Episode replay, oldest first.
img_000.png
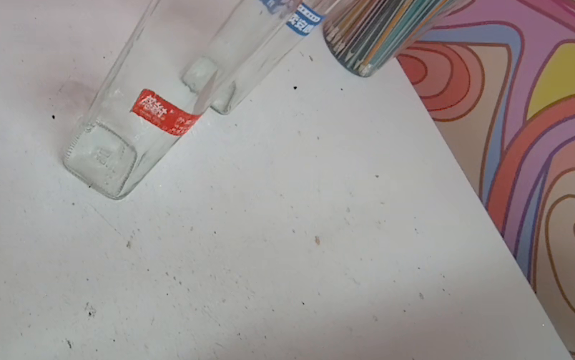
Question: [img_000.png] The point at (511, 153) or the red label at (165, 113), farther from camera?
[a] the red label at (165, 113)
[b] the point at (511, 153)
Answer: b

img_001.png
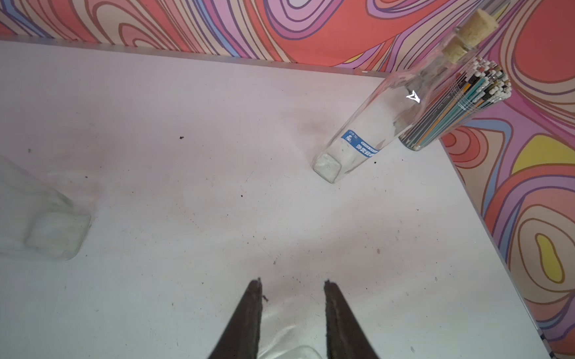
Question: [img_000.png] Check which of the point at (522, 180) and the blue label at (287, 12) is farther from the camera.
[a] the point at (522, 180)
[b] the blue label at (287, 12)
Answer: a

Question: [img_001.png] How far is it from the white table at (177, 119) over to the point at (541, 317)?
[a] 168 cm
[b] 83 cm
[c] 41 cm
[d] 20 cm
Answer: b

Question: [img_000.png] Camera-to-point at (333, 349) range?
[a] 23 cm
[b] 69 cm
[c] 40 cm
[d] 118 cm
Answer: c

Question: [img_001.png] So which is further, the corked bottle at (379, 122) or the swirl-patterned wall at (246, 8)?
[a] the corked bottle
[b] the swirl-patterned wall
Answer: b

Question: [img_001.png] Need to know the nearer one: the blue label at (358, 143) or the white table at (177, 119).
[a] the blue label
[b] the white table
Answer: a

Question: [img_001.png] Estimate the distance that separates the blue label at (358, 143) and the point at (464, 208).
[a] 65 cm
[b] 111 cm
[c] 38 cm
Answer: c

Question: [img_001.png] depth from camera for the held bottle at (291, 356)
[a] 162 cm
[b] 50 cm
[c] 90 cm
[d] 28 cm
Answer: d

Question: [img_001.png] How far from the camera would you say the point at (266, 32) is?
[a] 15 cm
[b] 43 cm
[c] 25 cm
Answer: b

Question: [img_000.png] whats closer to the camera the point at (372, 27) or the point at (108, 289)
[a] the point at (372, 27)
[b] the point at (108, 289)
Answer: b

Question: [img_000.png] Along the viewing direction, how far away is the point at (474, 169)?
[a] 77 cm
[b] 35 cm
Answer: a

